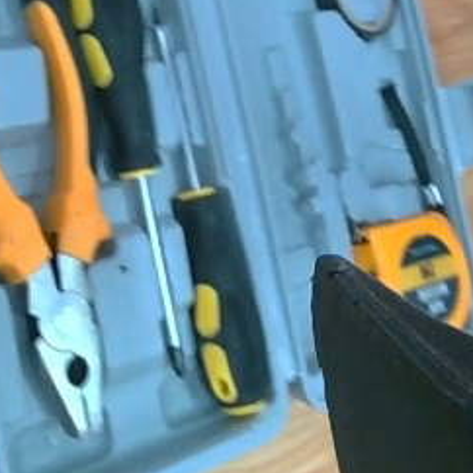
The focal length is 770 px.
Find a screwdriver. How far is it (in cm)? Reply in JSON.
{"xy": [227, 331], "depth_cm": 27.7}
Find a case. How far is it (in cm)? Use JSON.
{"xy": [288, 126], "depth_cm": 32.7}
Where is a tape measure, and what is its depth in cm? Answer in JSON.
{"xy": [415, 253], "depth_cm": 33.5}
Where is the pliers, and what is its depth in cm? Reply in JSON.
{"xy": [14, 247], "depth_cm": 24.2}
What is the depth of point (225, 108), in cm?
29.7
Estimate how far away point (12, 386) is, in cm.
24.4
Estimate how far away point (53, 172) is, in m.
0.264
